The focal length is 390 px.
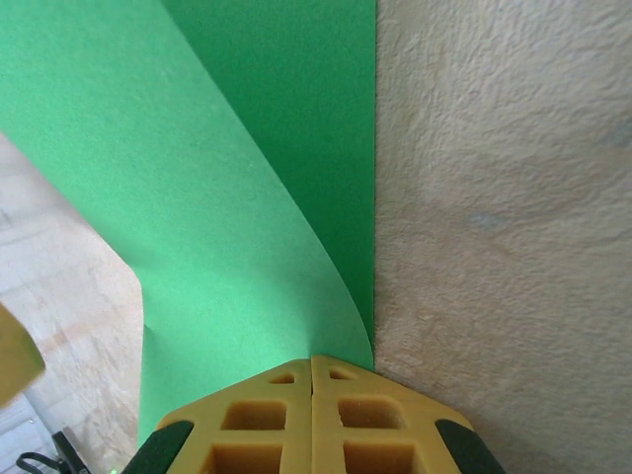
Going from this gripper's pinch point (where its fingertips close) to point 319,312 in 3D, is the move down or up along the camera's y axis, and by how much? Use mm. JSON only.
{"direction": "up", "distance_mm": 18}

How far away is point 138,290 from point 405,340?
11.2 cm

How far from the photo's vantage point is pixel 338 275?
74 millimetres

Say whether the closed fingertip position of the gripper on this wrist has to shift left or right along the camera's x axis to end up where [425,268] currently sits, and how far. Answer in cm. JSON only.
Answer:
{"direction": "right", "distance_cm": 1.7}

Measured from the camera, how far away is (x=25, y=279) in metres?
0.29

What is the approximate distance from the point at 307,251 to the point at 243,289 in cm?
2.8

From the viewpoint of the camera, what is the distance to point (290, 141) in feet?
0.23

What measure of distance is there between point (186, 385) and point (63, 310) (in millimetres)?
143

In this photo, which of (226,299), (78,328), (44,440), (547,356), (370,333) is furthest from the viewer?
(44,440)

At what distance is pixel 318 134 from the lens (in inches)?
2.57

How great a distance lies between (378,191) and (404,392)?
0.127ft

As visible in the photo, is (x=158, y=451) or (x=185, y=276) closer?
(x=158, y=451)

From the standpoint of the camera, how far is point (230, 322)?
108mm

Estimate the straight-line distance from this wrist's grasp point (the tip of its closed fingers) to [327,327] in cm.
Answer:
1.9

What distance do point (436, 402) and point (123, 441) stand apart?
263 mm

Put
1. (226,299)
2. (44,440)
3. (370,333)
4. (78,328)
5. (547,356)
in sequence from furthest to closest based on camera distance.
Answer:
(44,440)
(78,328)
(226,299)
(370,333)
(547,356)

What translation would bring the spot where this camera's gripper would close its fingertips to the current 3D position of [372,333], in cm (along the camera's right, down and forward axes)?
(1.1, -1.5, -1.9)

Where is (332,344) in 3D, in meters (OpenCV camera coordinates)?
(0.004, 0.023, 0.083)

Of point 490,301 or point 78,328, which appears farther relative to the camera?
point 78,328

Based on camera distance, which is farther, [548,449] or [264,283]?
[264,283]

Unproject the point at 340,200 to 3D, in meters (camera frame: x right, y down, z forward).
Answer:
(0.005, -0.006, 0.067)

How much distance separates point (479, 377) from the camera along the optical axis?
6.3 centimetres

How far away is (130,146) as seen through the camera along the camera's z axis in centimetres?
10.8

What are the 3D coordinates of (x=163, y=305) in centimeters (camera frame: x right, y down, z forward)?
(-5.2, 2.4, 13.3)

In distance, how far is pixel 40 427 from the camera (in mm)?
567

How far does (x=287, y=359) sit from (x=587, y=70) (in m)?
0.08

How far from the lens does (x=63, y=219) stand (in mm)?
177
